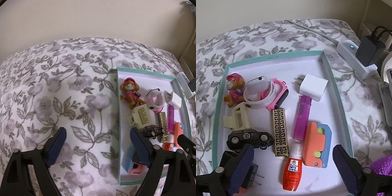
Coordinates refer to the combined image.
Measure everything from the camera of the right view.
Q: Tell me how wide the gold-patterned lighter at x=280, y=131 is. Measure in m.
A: 0.020
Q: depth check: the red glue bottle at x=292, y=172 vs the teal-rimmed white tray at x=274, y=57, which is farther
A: teal-rimmed white tray
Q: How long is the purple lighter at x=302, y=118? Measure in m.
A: 0.081
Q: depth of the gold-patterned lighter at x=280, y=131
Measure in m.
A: 0.192
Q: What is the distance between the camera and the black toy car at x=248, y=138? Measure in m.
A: 0.166
